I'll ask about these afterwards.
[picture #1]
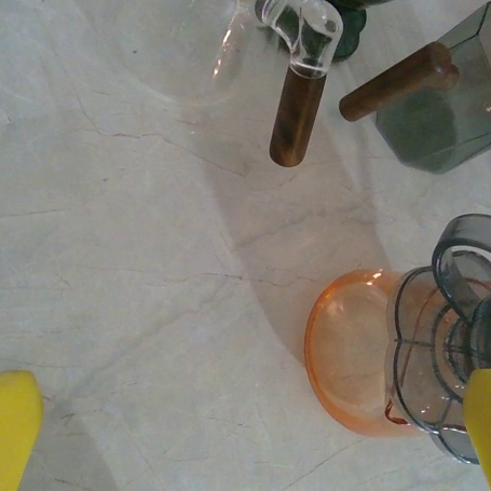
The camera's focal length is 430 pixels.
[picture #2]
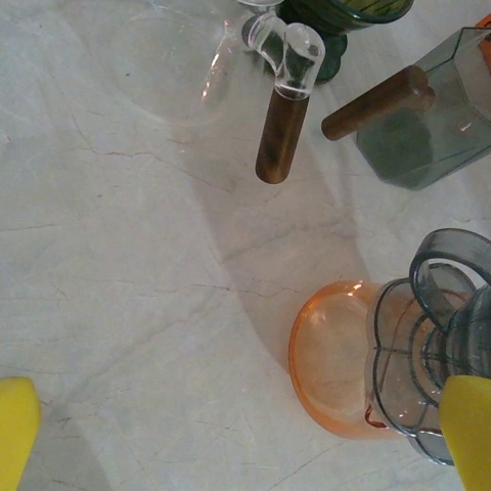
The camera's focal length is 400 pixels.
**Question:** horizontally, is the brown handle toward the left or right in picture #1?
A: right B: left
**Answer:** A

